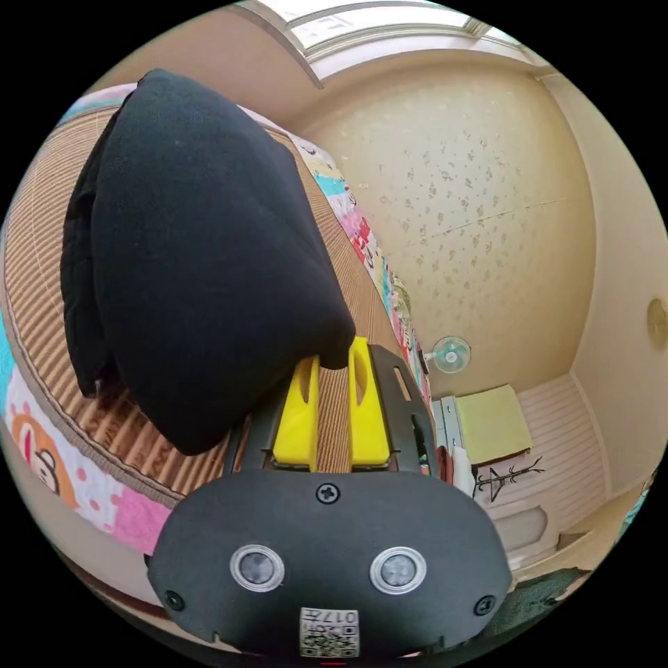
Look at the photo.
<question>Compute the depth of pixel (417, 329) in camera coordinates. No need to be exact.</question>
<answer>about 1.9 m</answer>
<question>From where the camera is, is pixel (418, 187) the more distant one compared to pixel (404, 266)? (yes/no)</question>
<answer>no</answer>
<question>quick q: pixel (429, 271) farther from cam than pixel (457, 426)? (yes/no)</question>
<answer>no</answer>
